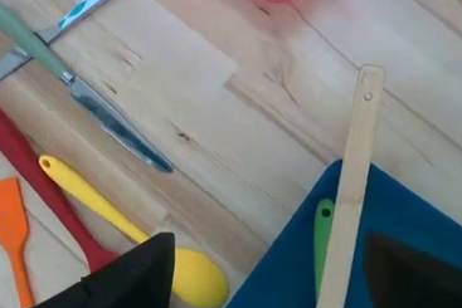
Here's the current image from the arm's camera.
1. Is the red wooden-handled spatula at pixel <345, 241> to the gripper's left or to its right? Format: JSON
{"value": "right"}
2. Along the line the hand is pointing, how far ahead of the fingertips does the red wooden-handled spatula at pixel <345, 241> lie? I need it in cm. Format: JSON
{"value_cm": 13.2}
